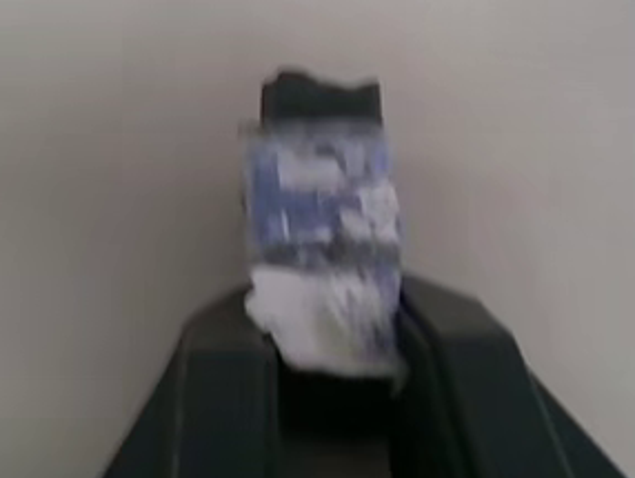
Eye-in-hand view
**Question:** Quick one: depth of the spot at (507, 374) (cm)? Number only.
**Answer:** 7.2

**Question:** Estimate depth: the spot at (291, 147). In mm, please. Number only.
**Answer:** 93

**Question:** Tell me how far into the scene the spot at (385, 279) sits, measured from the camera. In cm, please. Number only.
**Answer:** 8.5

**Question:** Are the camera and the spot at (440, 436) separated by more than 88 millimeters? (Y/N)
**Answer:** N

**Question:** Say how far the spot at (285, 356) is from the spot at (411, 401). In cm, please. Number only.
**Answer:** 1.2

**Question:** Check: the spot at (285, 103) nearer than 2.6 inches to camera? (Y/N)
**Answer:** N

